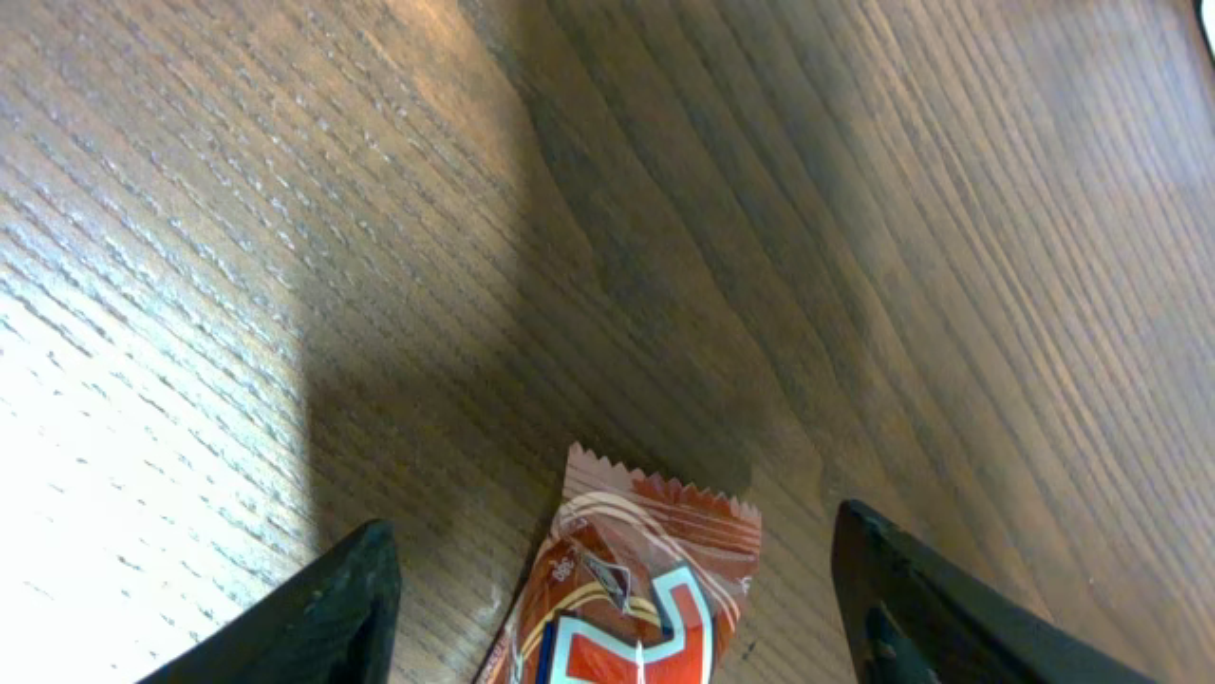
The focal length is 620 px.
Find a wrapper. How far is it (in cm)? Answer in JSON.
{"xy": [627, 610], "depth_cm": 10.5}
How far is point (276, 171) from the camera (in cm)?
10.0
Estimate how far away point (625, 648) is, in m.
0.102
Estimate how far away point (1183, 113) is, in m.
0.202
